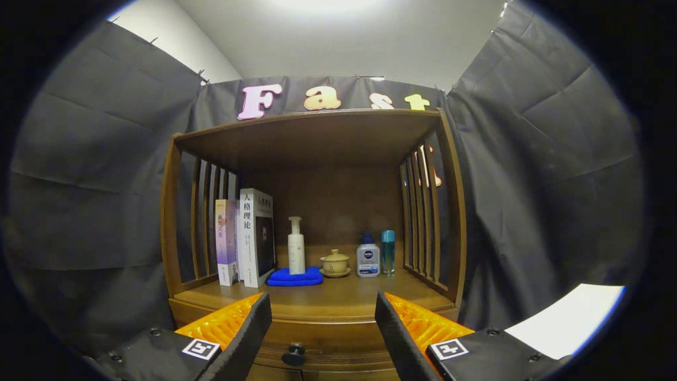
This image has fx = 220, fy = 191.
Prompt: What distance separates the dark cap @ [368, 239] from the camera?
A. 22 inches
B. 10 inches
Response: A

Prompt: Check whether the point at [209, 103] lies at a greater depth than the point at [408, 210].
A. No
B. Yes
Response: B

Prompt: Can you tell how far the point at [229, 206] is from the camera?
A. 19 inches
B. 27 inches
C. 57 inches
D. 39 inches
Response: A

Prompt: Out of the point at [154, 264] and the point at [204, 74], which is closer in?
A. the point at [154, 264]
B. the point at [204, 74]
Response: A

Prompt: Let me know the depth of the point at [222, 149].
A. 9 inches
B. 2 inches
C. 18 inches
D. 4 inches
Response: C

